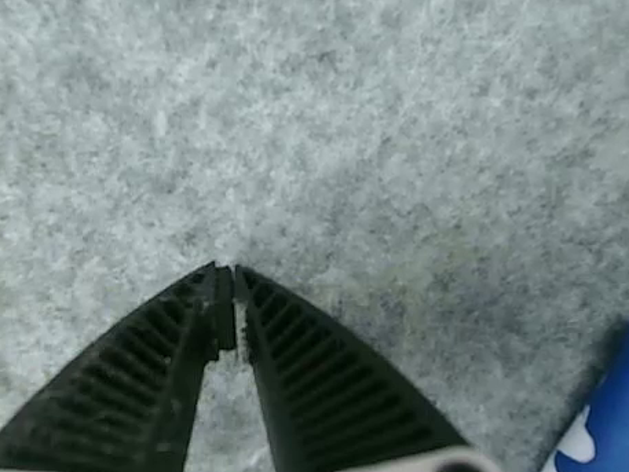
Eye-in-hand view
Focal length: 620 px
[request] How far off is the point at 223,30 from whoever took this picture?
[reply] Roughly 10.8 centimeters from the viewpoint.
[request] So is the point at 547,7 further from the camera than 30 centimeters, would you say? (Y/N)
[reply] N
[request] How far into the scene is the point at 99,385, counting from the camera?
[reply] Somewhere near 9.3 centimeters.
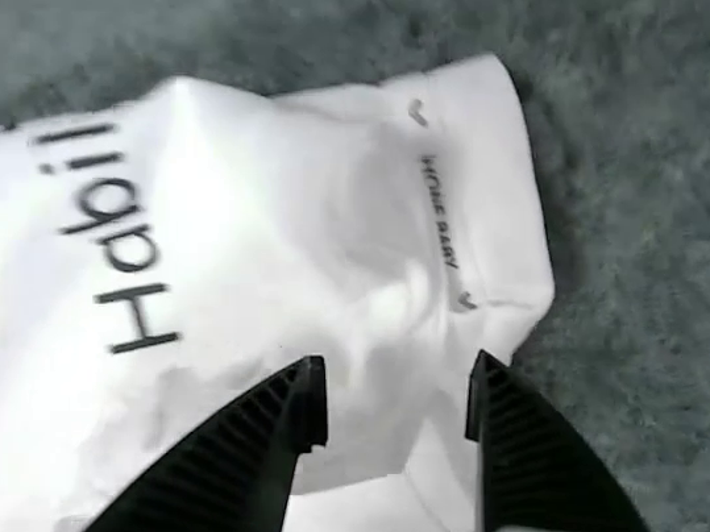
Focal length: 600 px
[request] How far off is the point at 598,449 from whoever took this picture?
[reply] Roughly 19.1 centimeters from the viewpoint.
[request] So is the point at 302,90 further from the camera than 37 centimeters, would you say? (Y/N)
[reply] N
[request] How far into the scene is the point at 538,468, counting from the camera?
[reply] Somewhere near 9.4 centimeters.
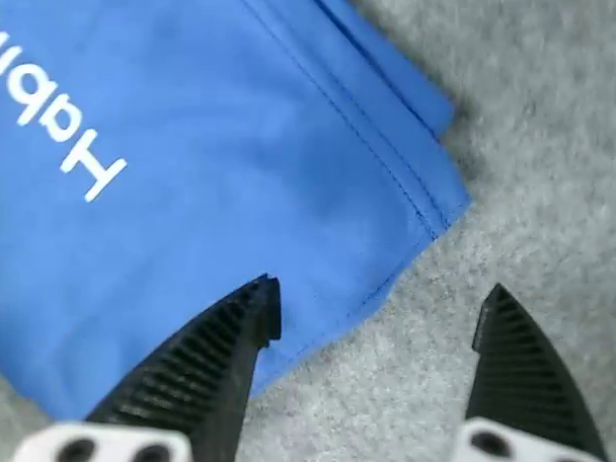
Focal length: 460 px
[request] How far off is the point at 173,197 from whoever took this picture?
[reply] Roughly 17.7 centimeters from the viewpoint.
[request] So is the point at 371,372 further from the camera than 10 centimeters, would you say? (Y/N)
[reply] Y
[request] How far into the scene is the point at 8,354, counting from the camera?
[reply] Somewhere near 20.8 centimeters.
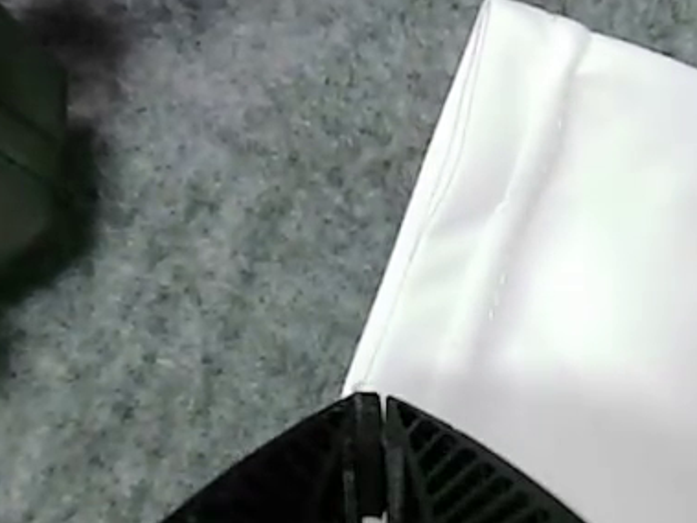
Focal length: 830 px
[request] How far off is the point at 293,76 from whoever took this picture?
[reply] Roughly 15.1 centimeters from the viewpoint.
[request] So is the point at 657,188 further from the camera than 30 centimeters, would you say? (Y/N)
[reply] N
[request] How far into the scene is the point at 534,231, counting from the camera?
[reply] Somewhere near 14.2 centimeters.
